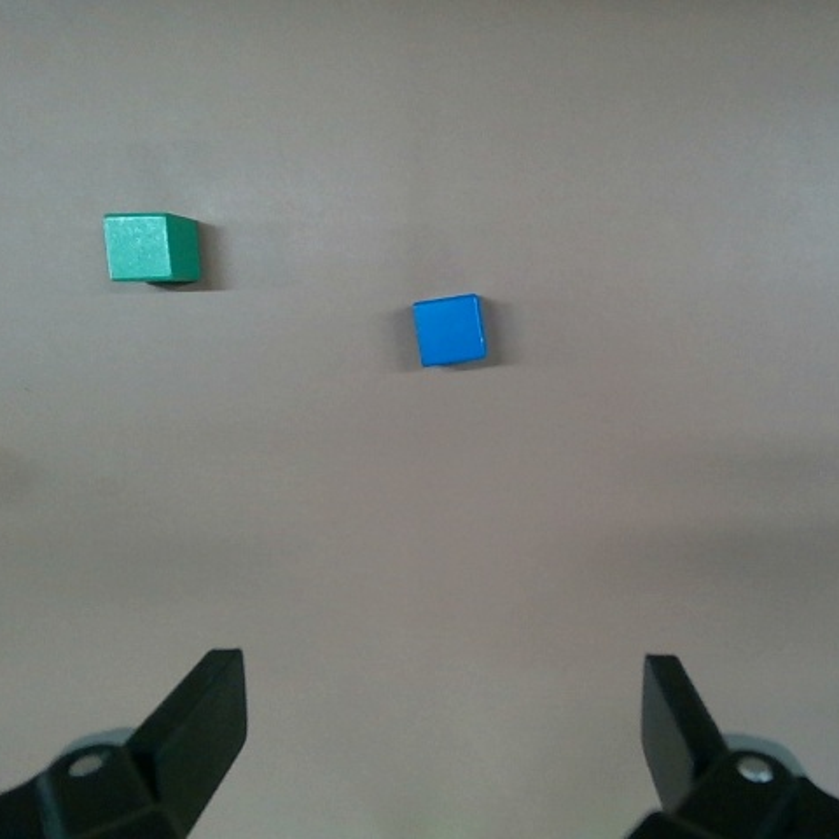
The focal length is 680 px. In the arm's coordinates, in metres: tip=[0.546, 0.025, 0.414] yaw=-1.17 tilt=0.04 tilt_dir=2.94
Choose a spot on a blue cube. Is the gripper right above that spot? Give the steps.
Blue cube: pixel (451, 331)
Spot straight below the gripper: (489, 419)
Error right in the image ≈ -0.027 m
Error up in the image ≈ 0.075 m
Image right, in the arm's axes = (cos(yaw), sin(yaw)) = (cos(-1.17), sin(-1.17)) = (0.390, -0.921)
Image up, in the arm's axes = (-sin(yaw), cos(yaw)) = (0.921, 0.390)
Move = error right × image right + error up × image up = -0.027 × (0.390, -0.921) + 0.075 × (0.921, 0.390) = (0.059, 0.054) m
Goal = tip + move = (0.546, 0.025) + (0.059, 0.054) = (0.605, 0.079) m
Length of the move = √(0.059² + 0.054²) = 0.080 m
Lined up (within 0.02 m)? 0.080 ≥ 0.02, so no
